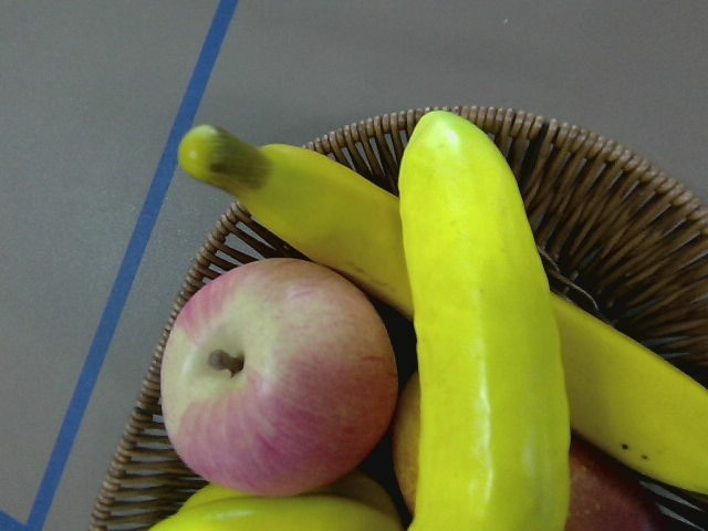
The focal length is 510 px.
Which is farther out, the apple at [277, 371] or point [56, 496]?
Point [56, 496]
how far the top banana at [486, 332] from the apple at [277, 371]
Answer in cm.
Roughly 6.4 centimeters
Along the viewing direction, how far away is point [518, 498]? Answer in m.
Roughly 0.124 meters
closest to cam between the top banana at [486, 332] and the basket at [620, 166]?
The top banana
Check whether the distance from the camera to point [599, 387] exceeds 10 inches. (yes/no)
No
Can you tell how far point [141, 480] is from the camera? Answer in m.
Roughly 0.219 meters
